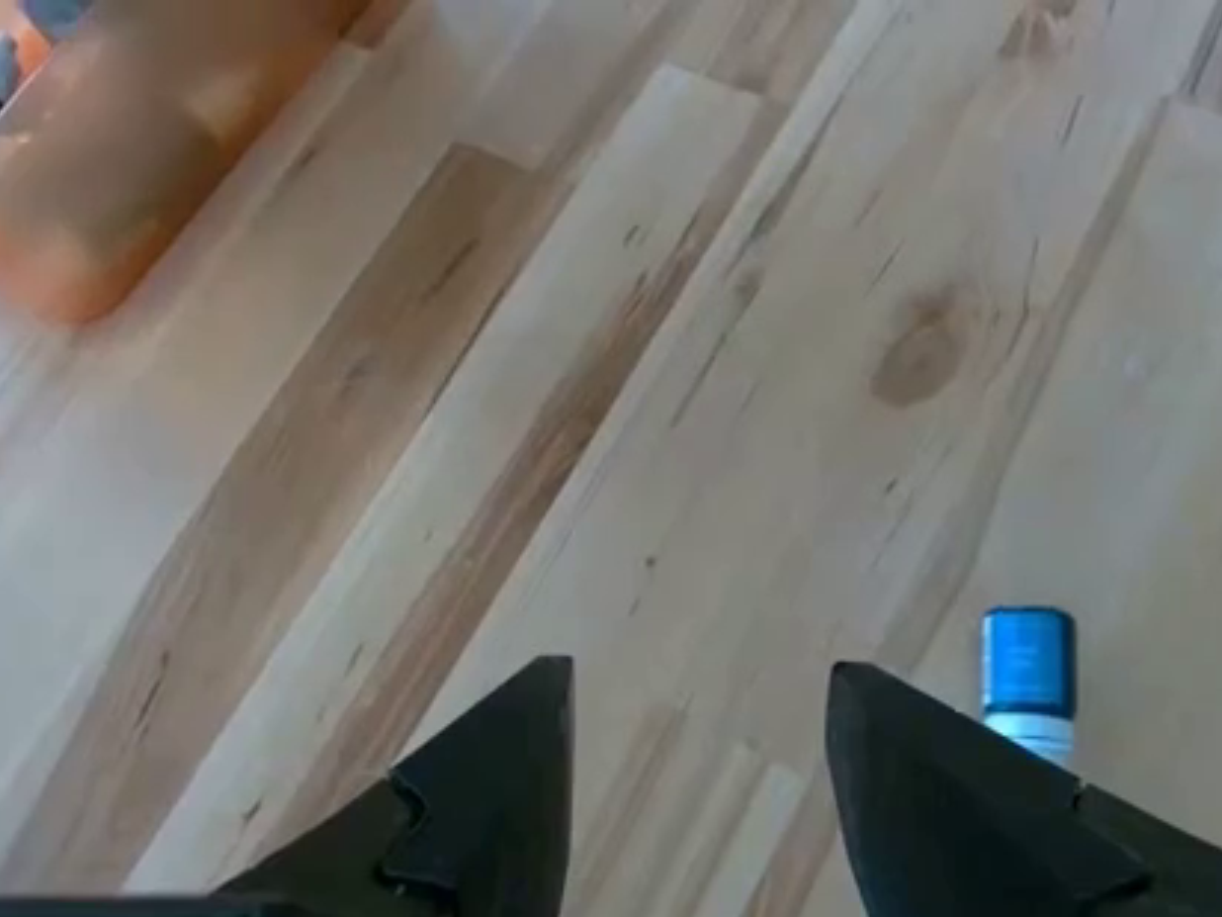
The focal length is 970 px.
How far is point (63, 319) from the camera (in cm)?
28.2
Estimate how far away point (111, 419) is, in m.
0.274
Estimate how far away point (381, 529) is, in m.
0.253
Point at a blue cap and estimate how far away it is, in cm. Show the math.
Location: (1027, 672)
Edges: (1029, 609), (1029, 710)
Apparent span = 710 - 609 = 101 px
Physical span ≈ 2.2 cm
Distance from the camera = focal length × physical span / apparent span = 970 × 2.2 / 101 = 21.1 cm
